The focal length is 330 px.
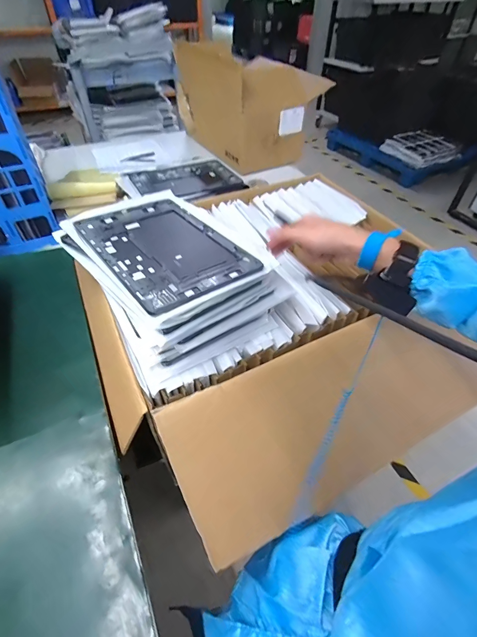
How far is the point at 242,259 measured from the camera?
0.453m

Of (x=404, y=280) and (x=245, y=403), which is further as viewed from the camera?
(x=245, y=403)

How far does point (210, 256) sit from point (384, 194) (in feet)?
7.757

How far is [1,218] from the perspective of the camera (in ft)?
2.077

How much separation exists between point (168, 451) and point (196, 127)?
107.8cm

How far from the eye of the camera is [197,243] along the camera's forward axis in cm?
47.8

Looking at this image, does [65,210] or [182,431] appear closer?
[182,431]

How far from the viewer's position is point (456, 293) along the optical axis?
0.363 m

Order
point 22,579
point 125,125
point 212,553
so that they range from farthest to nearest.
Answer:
1. point 125,125
2. point 212,553
3. point 22,579

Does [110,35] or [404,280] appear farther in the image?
[110,35]

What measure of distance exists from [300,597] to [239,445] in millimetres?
182

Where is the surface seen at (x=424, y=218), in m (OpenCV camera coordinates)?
(1.305, -0.702, 2.298)

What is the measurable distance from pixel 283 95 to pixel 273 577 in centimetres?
105.6

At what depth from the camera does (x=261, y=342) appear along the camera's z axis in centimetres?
48.4

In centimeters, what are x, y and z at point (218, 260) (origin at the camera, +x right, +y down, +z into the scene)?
(-2.8, -8.0, 44.7)

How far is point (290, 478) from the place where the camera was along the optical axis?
44.5cm

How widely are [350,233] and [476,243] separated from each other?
2.158 m

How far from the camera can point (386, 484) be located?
1.646 feet

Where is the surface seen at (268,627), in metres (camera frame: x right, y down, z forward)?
(0.036, 0.368, 0.392)

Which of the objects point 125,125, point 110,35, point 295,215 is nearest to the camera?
point 295,215

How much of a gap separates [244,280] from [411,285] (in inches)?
8.07

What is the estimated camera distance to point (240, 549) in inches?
16.39

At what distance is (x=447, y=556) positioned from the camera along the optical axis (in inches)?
7.69
